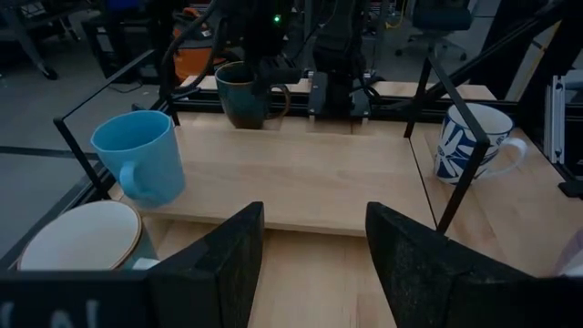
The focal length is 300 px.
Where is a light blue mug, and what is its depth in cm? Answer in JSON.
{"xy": [128, 135], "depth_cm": 36.9}
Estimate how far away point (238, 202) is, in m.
0.383
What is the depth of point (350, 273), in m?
0.353
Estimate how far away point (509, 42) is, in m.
0.485
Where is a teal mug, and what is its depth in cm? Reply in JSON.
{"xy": [246, 106], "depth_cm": 52.6}
